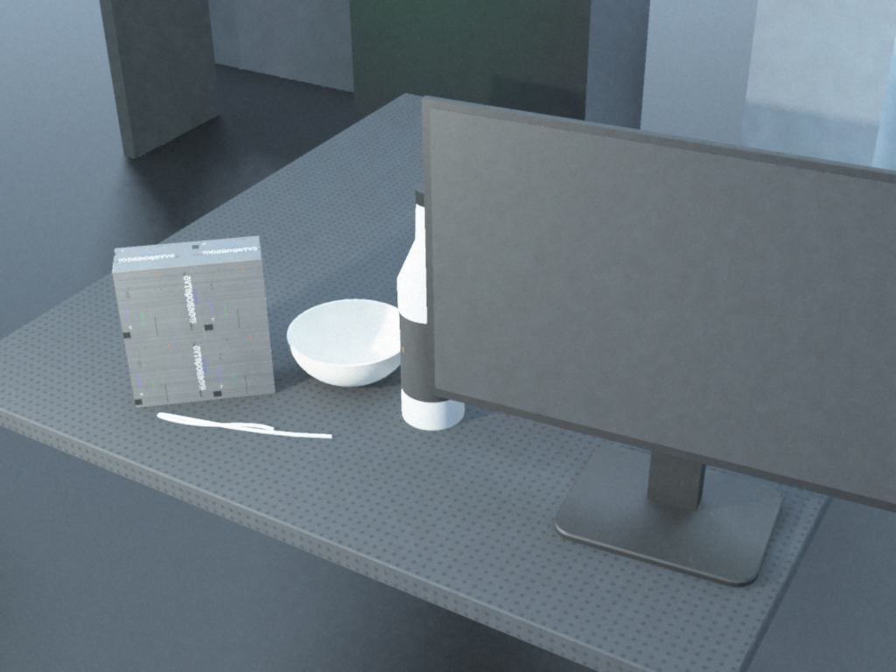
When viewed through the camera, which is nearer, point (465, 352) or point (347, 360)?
point (465, 352)

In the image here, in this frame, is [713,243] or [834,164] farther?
[713,243]

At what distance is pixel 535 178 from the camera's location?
3.990ft

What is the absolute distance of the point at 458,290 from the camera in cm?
132.3

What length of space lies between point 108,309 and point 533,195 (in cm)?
76.7

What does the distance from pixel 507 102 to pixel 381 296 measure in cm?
118.2

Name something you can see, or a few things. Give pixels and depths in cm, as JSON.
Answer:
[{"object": "monitor", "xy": [666, 321], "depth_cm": 123.4}, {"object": "box", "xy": [194, 320], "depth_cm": 148.9}]

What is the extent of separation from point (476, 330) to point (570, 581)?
281 mm

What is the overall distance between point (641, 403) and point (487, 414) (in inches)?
10.78

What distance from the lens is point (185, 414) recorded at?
1529 mm

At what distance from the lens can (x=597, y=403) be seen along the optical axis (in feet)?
4.332

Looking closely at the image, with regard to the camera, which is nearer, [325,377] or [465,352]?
[465,352]

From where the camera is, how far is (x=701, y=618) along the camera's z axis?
4.031ft

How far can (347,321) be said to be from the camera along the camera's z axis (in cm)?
164.8

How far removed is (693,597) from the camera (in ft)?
4.112

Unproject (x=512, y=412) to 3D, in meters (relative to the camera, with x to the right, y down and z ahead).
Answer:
(0.071, 0.084, 1.376)

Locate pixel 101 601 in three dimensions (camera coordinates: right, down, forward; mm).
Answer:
(-619, 474, 2229)

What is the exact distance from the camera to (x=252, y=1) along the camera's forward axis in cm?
434.6
